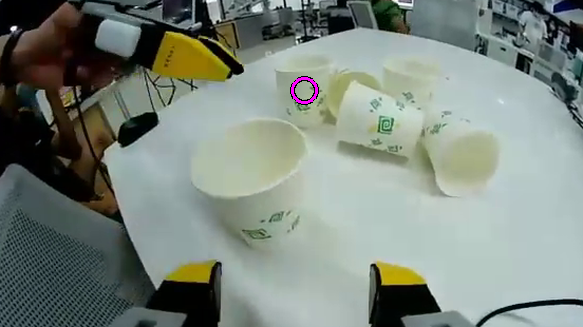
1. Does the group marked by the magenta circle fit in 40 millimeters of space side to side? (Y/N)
N
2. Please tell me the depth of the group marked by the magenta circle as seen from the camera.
approx. 253 millimeters
